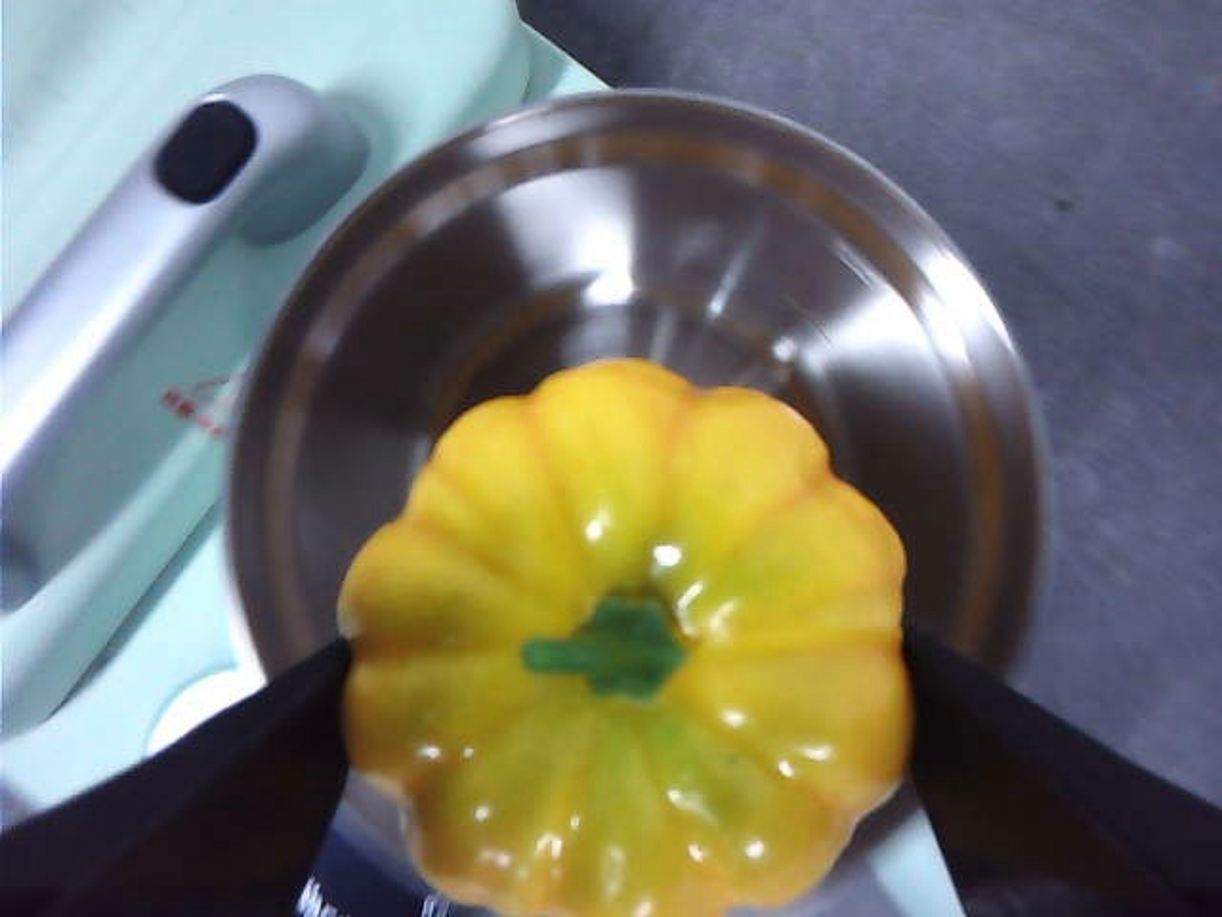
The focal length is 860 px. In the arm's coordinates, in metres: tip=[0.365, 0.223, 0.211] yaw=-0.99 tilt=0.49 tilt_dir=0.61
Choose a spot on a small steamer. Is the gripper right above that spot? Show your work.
Small steamer: at (631, 344)
Going straight down, the gripper lands at: (633, 662)
Gap right in the picture: about -0.001 m
Gap up in the picture: about 0.065 m
Picture right, in the arm's axes = (cos(yaw), sin(yaw)) = (cos(-0.99), sin(-0.99)) = (0.549, -0.836)
Picture up, in the arm's axes = (-sin(yaw), cos(yaw)) = (0.836, 0.549)
Move = gap right * picture right + gap up * picture up = -0.001 * (0.549, -0.836) + 0.065 * (0.836, 0.549) = (0.054, 0.037) m
Goal = tip + move = (0.365, 0.223) + (0.054, 0.037) = (0.419, 0.260) m
Length of the move = sqrt(0.054^2 + 0.037^2) = 0.065 m
Lined up (within 0.02 m)? 0.065 >= 0.02, so no
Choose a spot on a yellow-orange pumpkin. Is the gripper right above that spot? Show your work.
Yellow-orange pumpkin: at (629, 633)
Going straight down, the gripper lands at: (633, 662)
Gap right in the picture: about -0.001 m
Gap up in the picture: about 0.006 m
Picture right, in the arm's axes = (cos(yaw), sin(yaw)) = (cos(-0.99), sin(-0.99)) = (0.549, -0.836)
Picture up, in the arm's axes = (-sin(yaw), cos(yaw)) = (0.836, 0.549)
Move = gap right * picture right + gap up * picture up = -0.001 * (0.549, -0.836) + 0.006 * (0.836, 0.549) = (0.004, 0.004) m
Goal = tip + move = (0.365, 0.223) + (0.004, 0.004) = (0.369, 0.227) m
Length of the move = sqrt(0.004^2 + 0.004^2) = 0.006 m
Lined up (within 0.02 m)? 0.006 < 0.02, so yes
